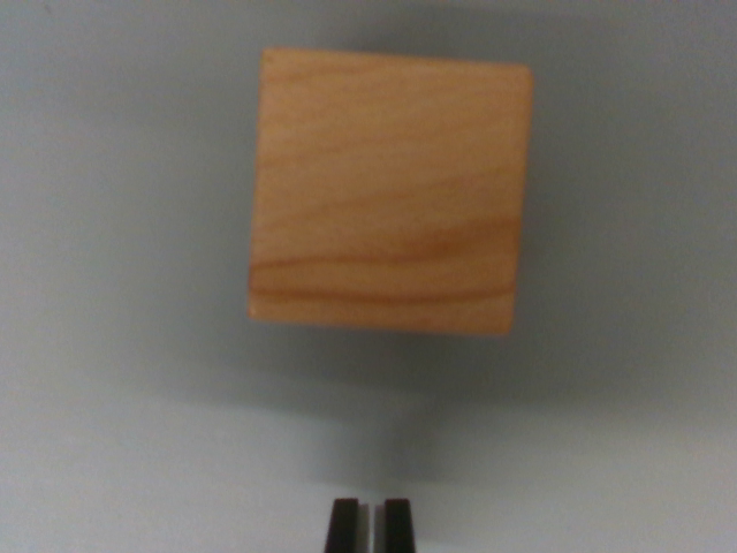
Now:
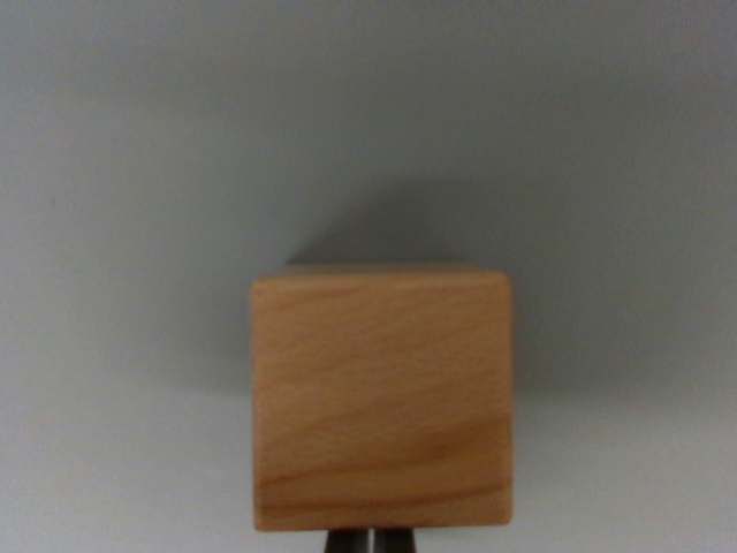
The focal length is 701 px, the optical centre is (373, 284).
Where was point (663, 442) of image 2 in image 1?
[672, 269]
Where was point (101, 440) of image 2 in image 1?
[92, 264]
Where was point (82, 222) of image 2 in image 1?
[71, 34]
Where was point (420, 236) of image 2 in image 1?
[422, 52]
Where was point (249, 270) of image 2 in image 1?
[244, 86]
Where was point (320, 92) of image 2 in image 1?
out of view
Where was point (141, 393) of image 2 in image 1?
[133, 215]
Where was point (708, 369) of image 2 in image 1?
[718, 192]
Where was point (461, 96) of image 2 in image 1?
out of view
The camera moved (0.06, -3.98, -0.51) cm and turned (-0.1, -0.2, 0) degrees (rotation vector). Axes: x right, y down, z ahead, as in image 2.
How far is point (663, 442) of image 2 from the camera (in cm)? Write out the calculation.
Match in image 1: (672, 269)
Lens distortion: small
Without the rotation = (672, 269) rotated by (0.1, 0.2, 0) degrees = (675, 268)
Shift in y = 268 - 442 = -174 px
Pixels from centre = 268 - 284 = -16 px
Depth = (focal length * move down - pixels from centre * move ahead) / shift = (701 * (-3.98) - (-16) * (-0.51)) / (-174) = (-2789.98 - 8.16) / (-174) = -2798.14 / (-174) = 16.1 cm
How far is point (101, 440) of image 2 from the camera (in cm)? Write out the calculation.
Match in image 1: (92, 264)
Lens distortion: small
Without the rotation = (92, 264) rotated by (0.1, 0.2, 0) degrees = (95, 263)
Shift in y = 263 - 440 = -177 px
Pixels from centre = 263 - 284 = -21 px
Depth = (focal length * move down - pixels from centre * move ahead) / shift = (701 * (-3.98) - (-21) * (-0.51)) / (-177) = (-2789.98 - 10.71) / (-177) = -2800.69 / (-177) = 15.8 cm
